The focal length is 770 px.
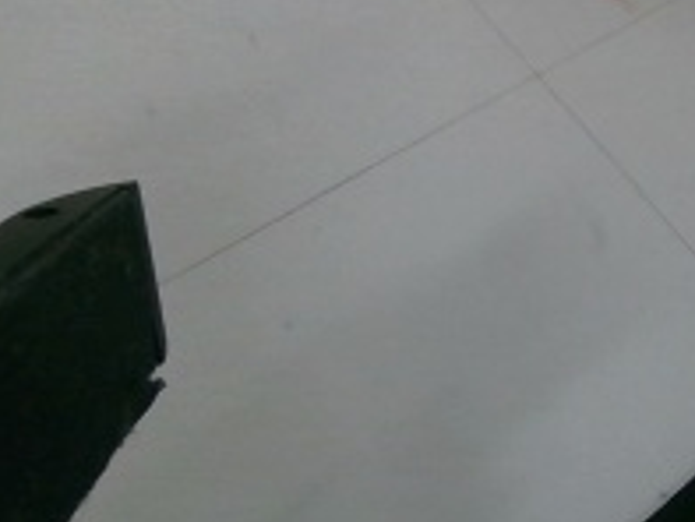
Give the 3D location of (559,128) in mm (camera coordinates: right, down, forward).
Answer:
(58, -36, 204)

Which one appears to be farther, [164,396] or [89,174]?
[89,174]

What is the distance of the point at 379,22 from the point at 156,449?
4.96 inches

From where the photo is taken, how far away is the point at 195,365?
175 mm

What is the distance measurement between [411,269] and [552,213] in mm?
40

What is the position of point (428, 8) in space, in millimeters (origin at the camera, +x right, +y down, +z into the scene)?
(24, -72, 219)

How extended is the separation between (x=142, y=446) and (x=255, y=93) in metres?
0.092

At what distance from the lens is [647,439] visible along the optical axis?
16.8 cm

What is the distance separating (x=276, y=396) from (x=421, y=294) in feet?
0.133

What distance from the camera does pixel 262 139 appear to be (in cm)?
19.9

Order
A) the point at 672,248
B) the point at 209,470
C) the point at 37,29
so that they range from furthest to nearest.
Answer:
the point at 37,29 → the point at 672,248 → the point at 209,470

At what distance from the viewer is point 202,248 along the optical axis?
0.612 ft

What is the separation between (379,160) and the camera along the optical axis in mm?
198

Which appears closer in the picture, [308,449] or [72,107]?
[308,449]

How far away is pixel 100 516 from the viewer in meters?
0.162

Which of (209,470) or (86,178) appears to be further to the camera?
(86,178)

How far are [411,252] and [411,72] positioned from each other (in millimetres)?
54

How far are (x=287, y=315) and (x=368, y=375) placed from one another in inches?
0.91

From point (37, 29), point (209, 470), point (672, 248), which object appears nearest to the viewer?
point (209, 470)

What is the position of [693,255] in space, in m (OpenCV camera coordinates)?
(0.090, -0.002, 0.188)

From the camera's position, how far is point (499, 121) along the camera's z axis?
204mm

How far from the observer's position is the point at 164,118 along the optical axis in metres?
0.201

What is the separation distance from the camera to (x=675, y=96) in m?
0.209
